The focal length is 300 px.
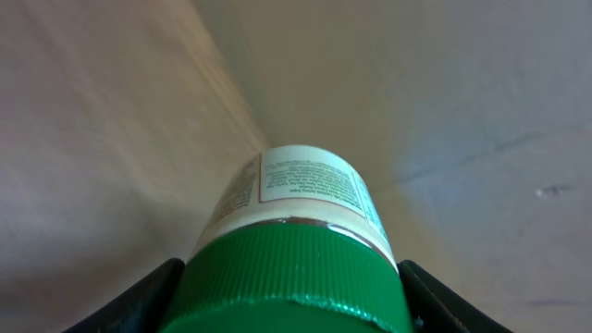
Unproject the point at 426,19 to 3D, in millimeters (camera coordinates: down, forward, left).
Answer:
(-116, 238, -107)

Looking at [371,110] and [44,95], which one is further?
[371,110]

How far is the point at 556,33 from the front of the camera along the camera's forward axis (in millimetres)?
200

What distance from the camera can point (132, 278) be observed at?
0.205 metres

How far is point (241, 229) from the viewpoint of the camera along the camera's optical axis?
76 millimetres

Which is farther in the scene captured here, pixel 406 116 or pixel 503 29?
pixel 406 116

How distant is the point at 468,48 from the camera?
0.752 feet

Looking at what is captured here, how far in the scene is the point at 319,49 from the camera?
0.297 metres

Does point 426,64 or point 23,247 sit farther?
point 426,64

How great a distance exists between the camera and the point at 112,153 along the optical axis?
0.742 feet

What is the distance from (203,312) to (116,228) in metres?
0.183

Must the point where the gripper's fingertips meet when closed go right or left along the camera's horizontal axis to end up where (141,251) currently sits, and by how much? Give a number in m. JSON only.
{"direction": "left", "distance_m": 0.109}

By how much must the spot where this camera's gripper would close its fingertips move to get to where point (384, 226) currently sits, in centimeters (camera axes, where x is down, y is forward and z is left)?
(3.0, 22.2, -9.6)

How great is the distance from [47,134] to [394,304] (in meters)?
0.237

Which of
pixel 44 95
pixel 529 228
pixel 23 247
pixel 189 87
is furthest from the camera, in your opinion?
pixel 189 87

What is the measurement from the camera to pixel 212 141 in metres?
0.296

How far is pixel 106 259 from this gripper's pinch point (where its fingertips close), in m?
0.164

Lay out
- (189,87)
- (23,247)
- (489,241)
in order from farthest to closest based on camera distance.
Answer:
(189,87)
(489,241)
(23,247)

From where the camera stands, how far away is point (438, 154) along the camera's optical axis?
0.264m

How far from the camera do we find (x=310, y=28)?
29.5 cm

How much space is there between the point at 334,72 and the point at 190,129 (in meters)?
0.150

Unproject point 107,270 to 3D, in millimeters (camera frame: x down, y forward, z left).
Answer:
(70, 196, 123)

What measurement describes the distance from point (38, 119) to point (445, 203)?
32.7 cm

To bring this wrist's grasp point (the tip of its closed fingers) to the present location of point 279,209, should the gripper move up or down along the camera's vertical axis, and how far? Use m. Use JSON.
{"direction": "up", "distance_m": 0.023}

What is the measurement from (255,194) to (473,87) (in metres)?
0.224

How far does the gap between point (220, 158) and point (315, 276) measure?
248 millimetres

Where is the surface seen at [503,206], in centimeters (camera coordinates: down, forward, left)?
(3.5, 24.9, -17.6)
